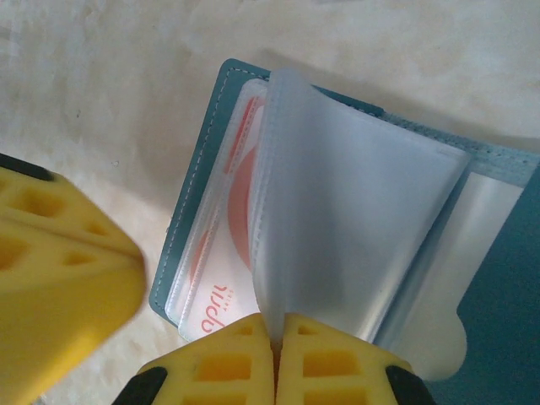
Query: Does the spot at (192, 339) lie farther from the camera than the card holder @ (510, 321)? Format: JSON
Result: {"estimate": true}
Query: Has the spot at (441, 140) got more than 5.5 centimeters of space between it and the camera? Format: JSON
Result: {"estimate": true}
